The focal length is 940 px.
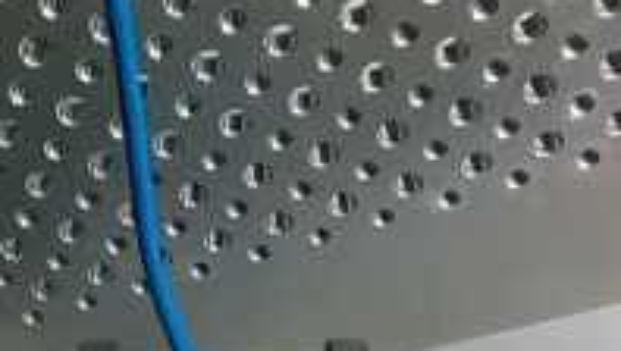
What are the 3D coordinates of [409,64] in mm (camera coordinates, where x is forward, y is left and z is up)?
(258, -26, 29)

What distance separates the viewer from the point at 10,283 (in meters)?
0.293

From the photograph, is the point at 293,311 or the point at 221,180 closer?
the point at 221,180

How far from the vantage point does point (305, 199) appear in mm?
284

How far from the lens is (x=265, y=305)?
0.312 m

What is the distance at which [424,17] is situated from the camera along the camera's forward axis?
9.83 inches

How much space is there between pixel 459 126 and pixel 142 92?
89 millimetres

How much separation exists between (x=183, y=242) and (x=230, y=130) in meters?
0.044

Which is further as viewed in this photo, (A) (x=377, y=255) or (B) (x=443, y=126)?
(A) (x=377, y=255)

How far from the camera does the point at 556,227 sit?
30.2cm

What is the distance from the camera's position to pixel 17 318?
11.94 inches

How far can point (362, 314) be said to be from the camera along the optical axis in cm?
32.0

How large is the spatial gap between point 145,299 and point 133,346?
0.080 ft

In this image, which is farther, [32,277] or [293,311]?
[293,311]

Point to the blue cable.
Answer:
[133, 98]

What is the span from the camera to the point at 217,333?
0.319 meters

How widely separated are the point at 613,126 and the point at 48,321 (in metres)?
0.185

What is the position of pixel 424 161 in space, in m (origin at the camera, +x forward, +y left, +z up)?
(0.279, -0.033, 0.004)
